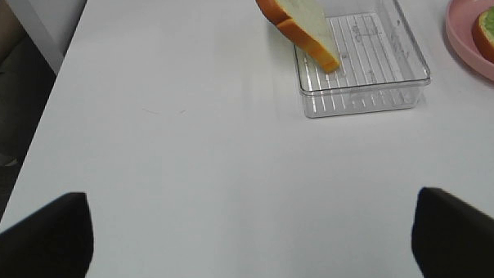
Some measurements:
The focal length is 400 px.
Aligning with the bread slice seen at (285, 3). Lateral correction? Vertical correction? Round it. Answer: 0.04 meters right, 0.03 meters up.
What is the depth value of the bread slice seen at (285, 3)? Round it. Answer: Around 0.43 meters.
